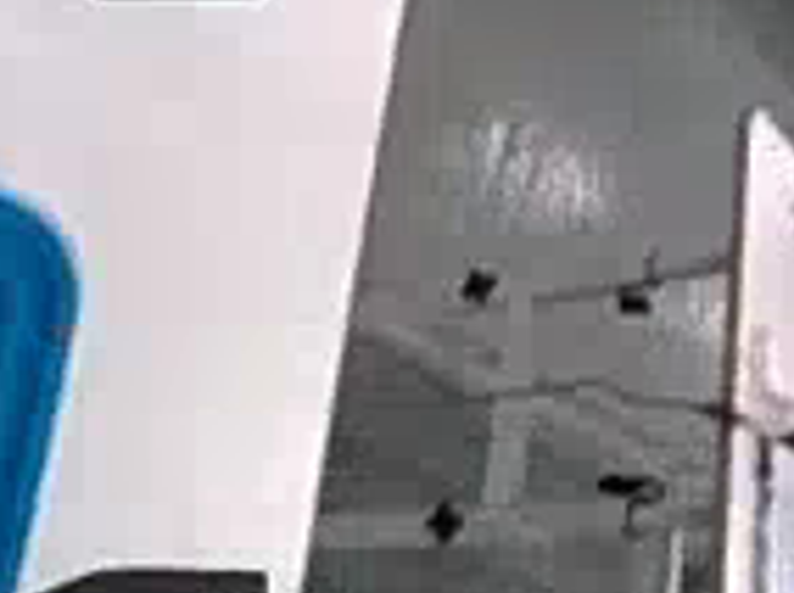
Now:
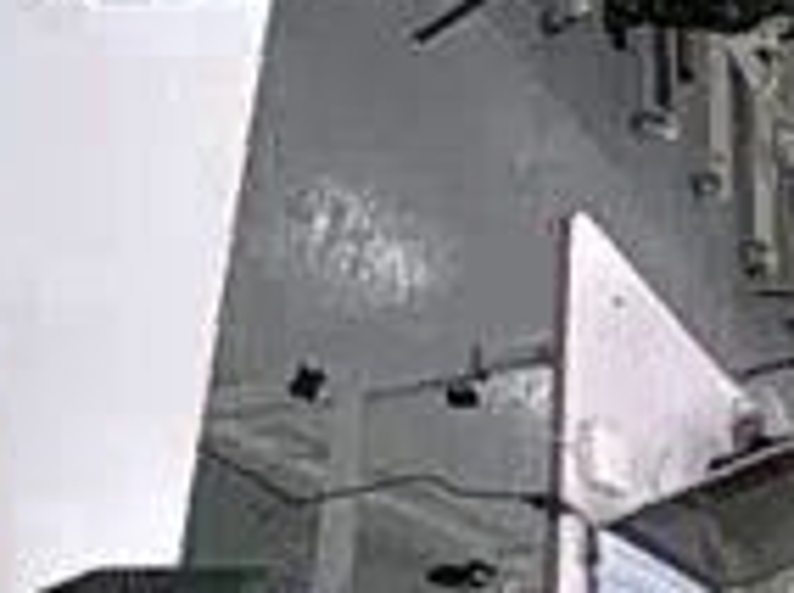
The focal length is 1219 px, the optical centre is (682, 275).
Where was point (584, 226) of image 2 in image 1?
[763, 133]
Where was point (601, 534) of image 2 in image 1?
[775, 448]
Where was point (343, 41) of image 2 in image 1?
out of view
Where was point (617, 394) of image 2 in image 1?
[793, 306]
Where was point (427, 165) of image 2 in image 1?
[605, 77]
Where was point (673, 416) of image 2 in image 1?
out of view
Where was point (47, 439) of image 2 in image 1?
[187, 300]
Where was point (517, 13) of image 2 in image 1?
out of view
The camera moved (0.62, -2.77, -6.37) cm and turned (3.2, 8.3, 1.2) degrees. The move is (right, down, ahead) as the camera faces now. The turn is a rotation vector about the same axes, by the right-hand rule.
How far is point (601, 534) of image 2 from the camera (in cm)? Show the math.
In image 1: (775, 448)
Lens distortion: small
With the camera's turn undone = (775, 448) rotated by (-3.2, -8.3, -1.2) degrees = (602, 518)
Shift in y = 518 - 534 = -16 px
Pixels from centre = 518 - 275 = 243 px
Depth = (focal length · move down - pixels from centre · move ahead) / shift = (1219 · (-2.77) - 243 · (-6.37)) / (-16) = (-3376.63 - (-1547.91)) / (-16) = -1828.72 / (-16) = 114.3 cm
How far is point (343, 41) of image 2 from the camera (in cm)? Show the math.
In image 1: out of view, so can't triangulate
Depth by eye ≈ 225.5 cm
